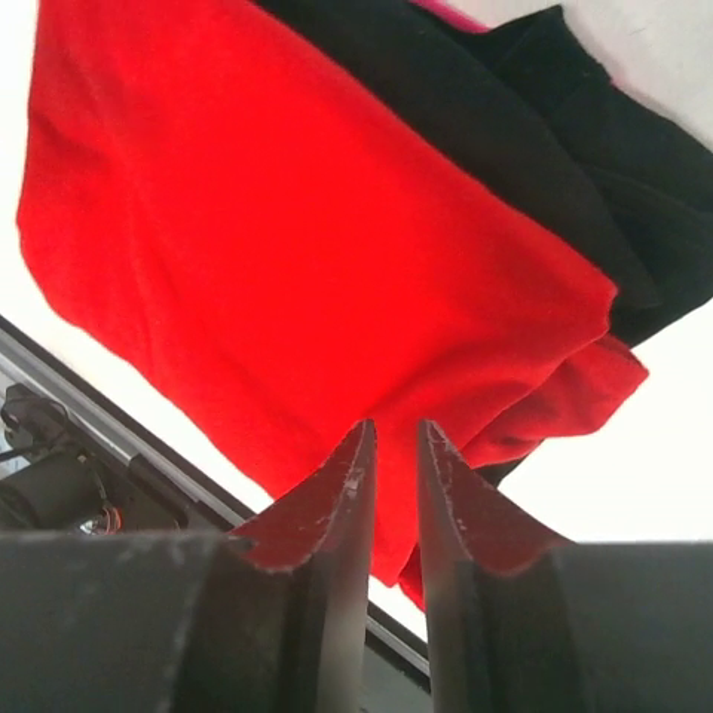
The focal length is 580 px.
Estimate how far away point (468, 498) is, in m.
0.093
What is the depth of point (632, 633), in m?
0.030
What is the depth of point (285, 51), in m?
0.173
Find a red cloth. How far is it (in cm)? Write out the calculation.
Pixel: (244, 226)
Edges: (35, 69), (524, 452)
Apparent size = √((524 - 35)² + (452 - 69)²) = 621 px
True size ≈ 22.8 cm
Distance = focal length · true size / apparent size = 580 · 22.8 / 621 = 21.3 cm
